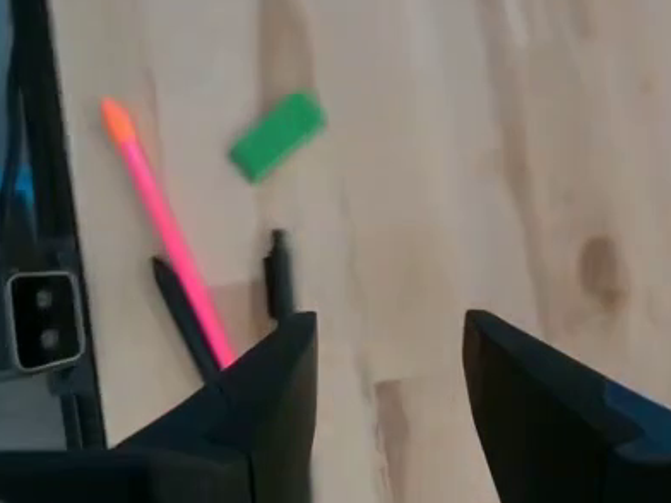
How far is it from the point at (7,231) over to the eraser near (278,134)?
~132 mm
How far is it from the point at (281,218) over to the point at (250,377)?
~199 mm
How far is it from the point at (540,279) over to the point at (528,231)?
~23 mm
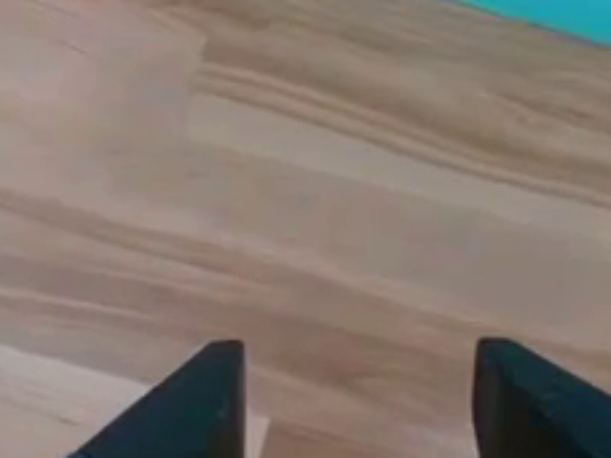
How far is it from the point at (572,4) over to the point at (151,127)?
~150 mm
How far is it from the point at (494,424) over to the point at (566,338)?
~219 mm
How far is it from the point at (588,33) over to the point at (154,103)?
~157 mm
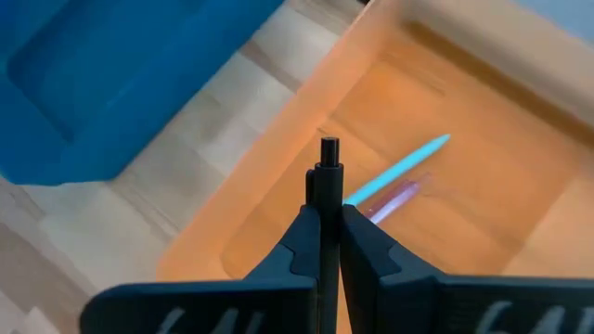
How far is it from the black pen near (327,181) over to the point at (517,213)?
~190 mm
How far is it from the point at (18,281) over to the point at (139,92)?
~200 mm
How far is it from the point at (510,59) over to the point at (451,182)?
~94 mm
